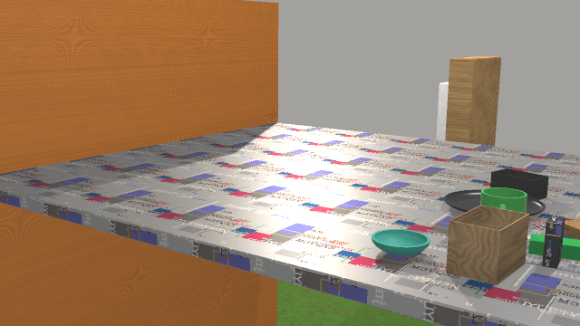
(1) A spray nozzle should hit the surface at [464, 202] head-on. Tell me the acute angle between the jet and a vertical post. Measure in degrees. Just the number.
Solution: 3
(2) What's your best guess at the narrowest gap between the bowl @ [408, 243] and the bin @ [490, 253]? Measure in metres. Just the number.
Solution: 0.05
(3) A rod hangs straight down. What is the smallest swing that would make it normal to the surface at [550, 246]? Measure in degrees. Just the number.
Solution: 90
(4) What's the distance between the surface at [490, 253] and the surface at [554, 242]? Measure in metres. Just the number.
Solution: 0.12
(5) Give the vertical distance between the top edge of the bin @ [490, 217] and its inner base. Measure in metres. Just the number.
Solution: 0.07
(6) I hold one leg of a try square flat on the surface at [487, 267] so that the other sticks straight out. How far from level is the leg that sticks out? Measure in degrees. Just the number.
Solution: 0
